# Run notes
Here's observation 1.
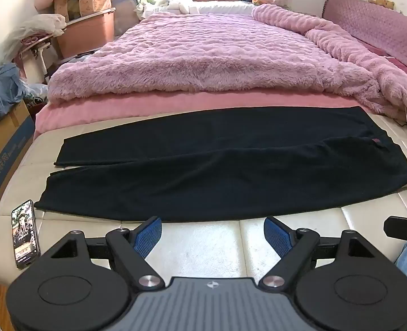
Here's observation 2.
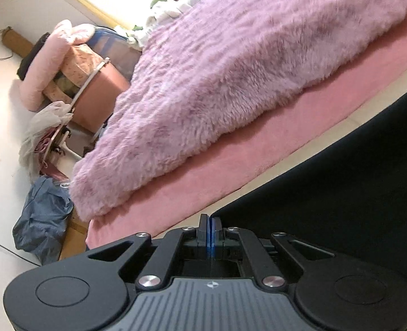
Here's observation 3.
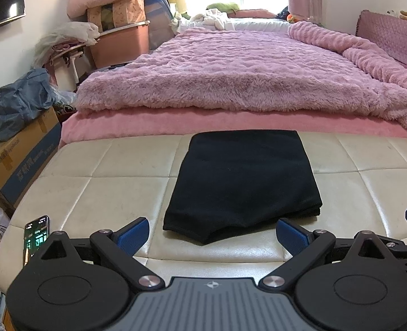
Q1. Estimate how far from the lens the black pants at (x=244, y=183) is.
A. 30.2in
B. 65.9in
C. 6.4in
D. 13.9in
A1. D

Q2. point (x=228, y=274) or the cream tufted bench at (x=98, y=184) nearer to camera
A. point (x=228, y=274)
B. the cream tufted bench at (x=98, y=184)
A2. A

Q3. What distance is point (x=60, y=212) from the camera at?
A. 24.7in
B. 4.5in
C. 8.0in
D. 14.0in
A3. D

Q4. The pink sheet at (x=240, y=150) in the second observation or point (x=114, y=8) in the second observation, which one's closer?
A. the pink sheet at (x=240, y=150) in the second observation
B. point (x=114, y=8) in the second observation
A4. A

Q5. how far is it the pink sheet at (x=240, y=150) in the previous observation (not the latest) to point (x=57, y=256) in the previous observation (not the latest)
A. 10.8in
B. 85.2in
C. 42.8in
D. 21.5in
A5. C

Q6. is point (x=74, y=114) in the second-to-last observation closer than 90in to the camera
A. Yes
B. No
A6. A

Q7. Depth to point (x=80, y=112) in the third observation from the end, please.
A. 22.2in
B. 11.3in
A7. A

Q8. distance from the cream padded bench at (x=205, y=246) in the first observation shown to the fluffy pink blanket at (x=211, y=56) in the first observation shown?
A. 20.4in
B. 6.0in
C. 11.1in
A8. A

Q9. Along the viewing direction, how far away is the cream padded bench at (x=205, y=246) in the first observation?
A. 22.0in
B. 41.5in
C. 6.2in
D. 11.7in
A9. D

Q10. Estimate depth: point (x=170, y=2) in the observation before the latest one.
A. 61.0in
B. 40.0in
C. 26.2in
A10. A

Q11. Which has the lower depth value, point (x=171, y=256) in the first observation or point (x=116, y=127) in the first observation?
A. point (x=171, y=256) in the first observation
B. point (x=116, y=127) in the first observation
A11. A

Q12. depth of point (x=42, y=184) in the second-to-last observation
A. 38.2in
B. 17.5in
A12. A

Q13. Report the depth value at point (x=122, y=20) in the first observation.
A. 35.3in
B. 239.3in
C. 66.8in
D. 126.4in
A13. C

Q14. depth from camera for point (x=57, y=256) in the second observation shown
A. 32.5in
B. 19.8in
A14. A

